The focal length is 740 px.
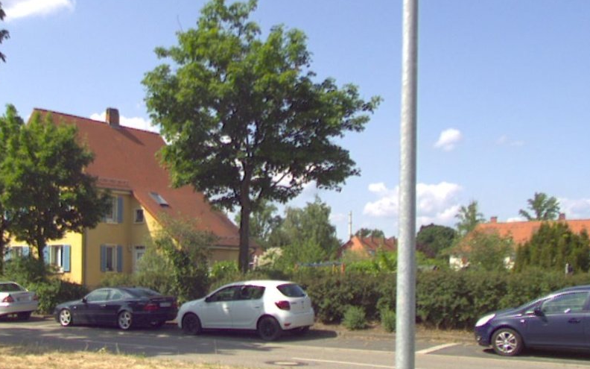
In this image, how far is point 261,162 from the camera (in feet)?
78.9

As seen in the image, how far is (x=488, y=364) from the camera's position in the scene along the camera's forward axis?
47.4ft

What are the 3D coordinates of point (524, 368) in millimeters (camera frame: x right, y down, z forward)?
(3918, 3137, 13721)

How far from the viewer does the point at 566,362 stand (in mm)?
15375

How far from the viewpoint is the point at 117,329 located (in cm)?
2198

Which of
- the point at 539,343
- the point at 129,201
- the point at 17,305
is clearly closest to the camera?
the point at 539,343

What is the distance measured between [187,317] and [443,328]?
677 cm

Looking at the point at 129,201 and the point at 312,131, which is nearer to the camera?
the point at 312,131

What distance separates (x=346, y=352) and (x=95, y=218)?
1873 cm

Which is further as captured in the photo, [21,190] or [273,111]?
[21,190]

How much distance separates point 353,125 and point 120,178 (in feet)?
73.4

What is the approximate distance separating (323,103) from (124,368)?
1481 centimetres

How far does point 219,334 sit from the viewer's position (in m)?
20.8

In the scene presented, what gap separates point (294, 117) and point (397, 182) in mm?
15741

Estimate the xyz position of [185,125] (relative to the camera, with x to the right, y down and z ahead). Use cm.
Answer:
(-325, -170, 2206)

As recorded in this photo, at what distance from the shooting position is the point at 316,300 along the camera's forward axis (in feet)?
71.5

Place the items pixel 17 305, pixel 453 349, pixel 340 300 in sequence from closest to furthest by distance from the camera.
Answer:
1. pixel 453 349
2. pixel 340 300
3. pixel 17 305

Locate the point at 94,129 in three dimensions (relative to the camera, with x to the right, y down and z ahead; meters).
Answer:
(-12.24, -3.41, 44.89)

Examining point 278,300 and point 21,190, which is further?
point 21,190

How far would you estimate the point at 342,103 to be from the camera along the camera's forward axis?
2320 centimetres

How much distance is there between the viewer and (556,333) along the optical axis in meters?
16.1

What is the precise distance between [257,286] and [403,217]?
13.1 m

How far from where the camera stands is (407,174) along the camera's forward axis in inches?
285
